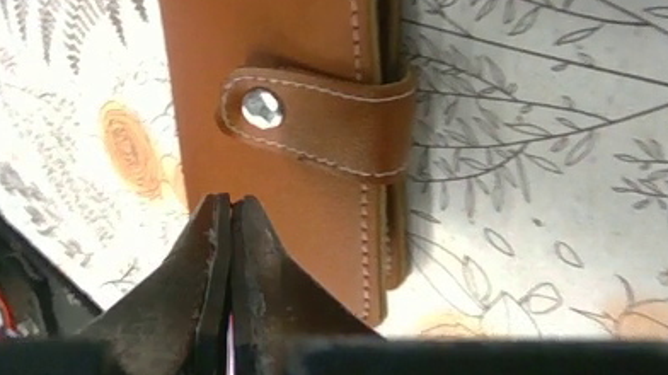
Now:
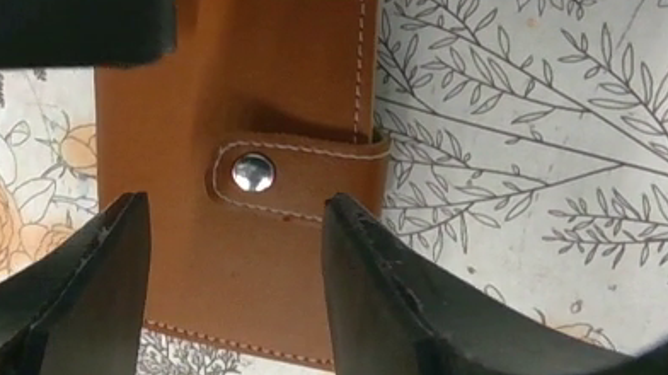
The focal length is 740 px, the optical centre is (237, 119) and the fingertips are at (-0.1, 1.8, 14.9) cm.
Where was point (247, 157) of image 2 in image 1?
[255, 92]
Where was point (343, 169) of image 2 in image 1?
[346, 111]
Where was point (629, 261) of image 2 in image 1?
out of view
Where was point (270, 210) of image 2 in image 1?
[285, 148]
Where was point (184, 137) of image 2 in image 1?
[218, 68]
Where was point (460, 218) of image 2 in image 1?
[517, 161]
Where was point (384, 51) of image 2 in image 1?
out of view
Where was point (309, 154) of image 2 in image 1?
[311, 92]
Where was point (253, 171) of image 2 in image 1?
[262, 107]
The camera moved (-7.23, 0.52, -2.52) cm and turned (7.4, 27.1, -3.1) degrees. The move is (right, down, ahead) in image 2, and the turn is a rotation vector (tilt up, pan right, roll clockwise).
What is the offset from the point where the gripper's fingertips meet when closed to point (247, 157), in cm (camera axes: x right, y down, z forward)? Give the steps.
Match in image 1: (255, 92)
Lens distortion: small
Without the rotation = (255, 92) rotated by (-7.4, -27.1, 3.1) degrees = (-121, 183)
Shift in x = -121 - 247 = -368 px
Pixels from centre = -121 - 237 = -358 px
Depth = (focal length * move right - pixels from centre * move ahead) / shift = (740 * (-7.23) - (-358) * (-2.52)) / (-368) = (-5350.2 - 902.16) / (-368) = -6252.36 / (-368) = 17.0 cm
Right of the camera = (x - centre x) * depth / focal length = (247 - 237) * 17.0 / 740 = 0.2 cm
Down from the camera = (y - centre y) * depth / focal length = (157 - 119) * 17.0 / 740 = 0.9 cm
From the fingertips = (right, down, depth) - fingertips = (0.2, 0.9, 17.0) - (-0.1, 1.8, 14.9) = (0.3, -0.9, 2.1) cm
Between the fingers? no
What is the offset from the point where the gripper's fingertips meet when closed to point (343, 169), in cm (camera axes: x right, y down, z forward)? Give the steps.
Match in image 1: (346, 111)
Lens distortion: small
Without the rotation = (346, 111) rotated by (-7.4, -27.1, 3.1) degrees = (-17, 207)
Shift in x = -17 - 343 = -360 px
Pixels from centre = -17 - 237 = -254 px
Depth = (focal length * move right - pixels from centre * move ahead) / shift = (740 * (-7.23) - (-254) * (-2.52)) / (-360) = (-5350.2 - 640.08) / (-360) = -5990.28 / (-360) = 16.6 cm
Right of the camera = (x - centre x) * depth / focal length = (343 - 237) * 16.6 / 740 = 2.4 cm
Down from the camera = (y - centre y) * depth / focal length = (169 - 119) * 16.6 / 740 = 1.1 cm
From the fingertips = (right, down, depth) - fingertips = (2.4, 1.1, 16.6) - (-0.1, 1.8, 14.9) = (2.5, -0.7, 1.7) cm
Between the fingers? no
